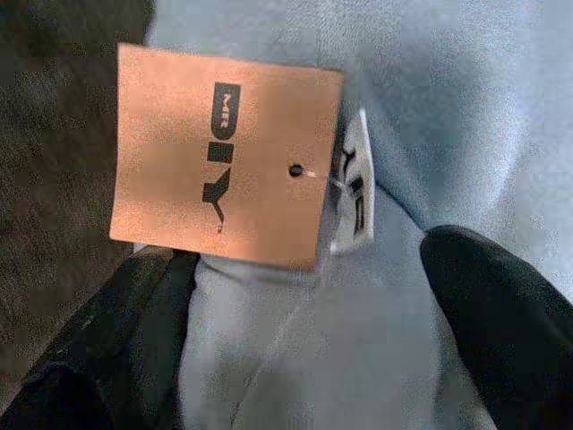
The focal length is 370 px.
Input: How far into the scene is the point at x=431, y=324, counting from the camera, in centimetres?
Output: 8.6
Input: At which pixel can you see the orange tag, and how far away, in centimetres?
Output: x=224, y=152, 8.0 cm
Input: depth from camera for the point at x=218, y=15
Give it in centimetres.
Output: 8.8
